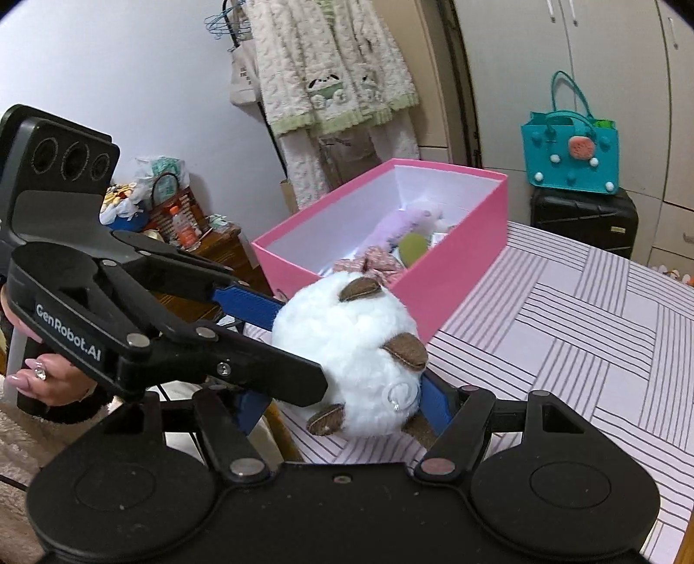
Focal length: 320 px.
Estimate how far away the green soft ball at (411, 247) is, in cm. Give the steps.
True span ≈ 4.2 cm
Edges: (400, 258), (423, 236)
Span in the image = √((423 − 400)² + (258 − 236)²) = 32 px
Distance from the camera = focal length × true span / span in the image = 320 × 4.2 / 32 = 42.0 cm
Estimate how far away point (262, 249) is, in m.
0.361
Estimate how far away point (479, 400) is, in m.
0.091
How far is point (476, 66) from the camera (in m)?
0.775
